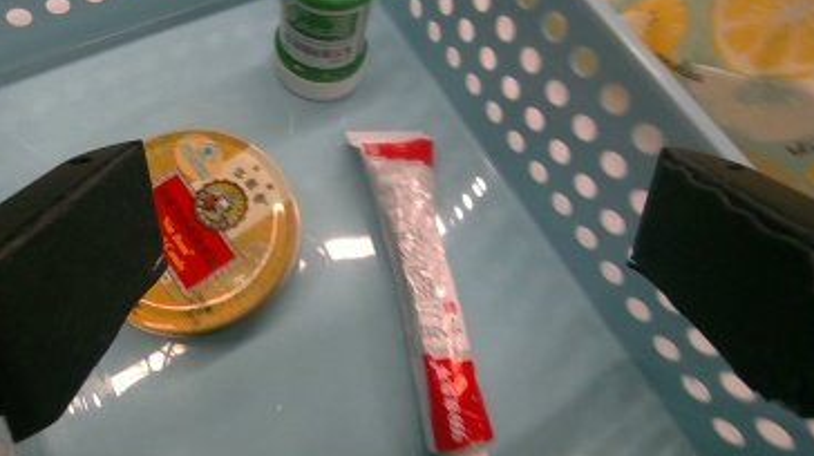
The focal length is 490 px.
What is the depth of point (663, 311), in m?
0.158
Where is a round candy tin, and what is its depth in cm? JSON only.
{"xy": [226, 209], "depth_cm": 16.1}
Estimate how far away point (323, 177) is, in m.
0.195
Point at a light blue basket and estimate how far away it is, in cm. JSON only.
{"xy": [72, 43], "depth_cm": 20.5}
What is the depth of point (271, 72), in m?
0.212
